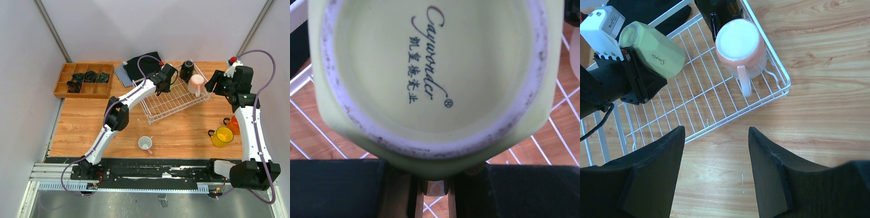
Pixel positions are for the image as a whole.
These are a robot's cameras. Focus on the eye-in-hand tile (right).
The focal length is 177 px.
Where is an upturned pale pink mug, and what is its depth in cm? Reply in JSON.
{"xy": [739, 45], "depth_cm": 28.6}
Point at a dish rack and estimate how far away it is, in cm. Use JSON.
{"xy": [693, 104], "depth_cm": 44.7}
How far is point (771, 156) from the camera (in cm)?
8.3
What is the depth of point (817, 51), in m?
0.377
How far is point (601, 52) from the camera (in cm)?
28.2
